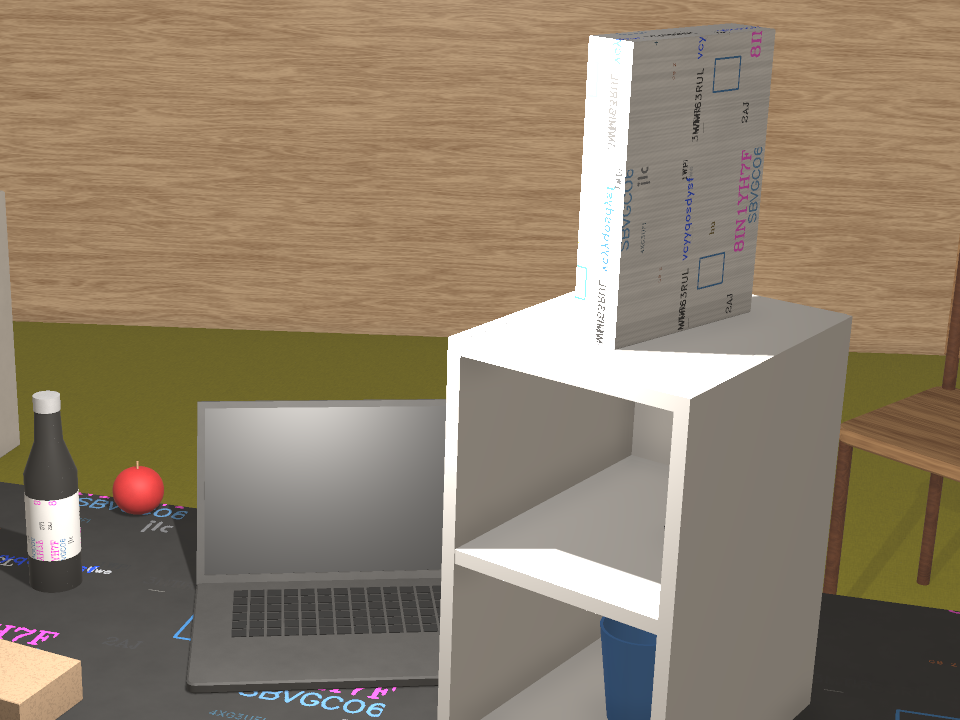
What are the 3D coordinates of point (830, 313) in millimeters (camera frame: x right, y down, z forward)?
(337, -45, 1549)

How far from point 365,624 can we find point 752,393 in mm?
591

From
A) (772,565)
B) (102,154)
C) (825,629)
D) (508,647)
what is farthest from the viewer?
(102,154)

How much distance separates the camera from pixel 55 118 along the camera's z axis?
501.2 centimetres

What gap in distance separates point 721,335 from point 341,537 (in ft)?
2.024

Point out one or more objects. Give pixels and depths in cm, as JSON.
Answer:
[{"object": "laptop", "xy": [318, 545], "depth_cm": 188.8}, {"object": "box", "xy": [670, 179], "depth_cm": 141.0}]

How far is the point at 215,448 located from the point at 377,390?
2.800 m

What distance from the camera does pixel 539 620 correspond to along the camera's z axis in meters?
1.648

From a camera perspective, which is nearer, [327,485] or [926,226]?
[327,485]

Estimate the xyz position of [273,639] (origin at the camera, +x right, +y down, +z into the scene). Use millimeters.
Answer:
(-223, 302, 1741)

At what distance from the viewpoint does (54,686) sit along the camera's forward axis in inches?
62.33

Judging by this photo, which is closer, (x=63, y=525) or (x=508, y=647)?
(x=508, y=647)

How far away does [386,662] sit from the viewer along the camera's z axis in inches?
66.98

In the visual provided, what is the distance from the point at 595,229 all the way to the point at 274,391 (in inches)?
131.30

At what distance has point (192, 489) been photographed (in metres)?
3.958

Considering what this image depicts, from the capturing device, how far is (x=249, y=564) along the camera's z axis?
6.149 feet

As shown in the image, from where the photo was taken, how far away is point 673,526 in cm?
133.7

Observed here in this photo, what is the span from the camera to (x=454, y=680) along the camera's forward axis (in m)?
1.539
